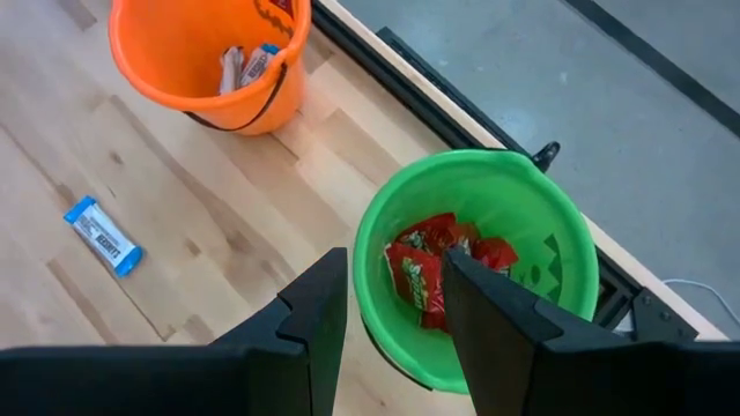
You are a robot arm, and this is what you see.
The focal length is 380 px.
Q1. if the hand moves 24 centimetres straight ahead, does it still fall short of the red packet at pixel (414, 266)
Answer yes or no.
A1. no

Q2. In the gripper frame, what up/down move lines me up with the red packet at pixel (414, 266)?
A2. down by 10.7 centimetres

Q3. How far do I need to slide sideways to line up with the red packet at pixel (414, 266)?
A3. right by 2.9 centimetres

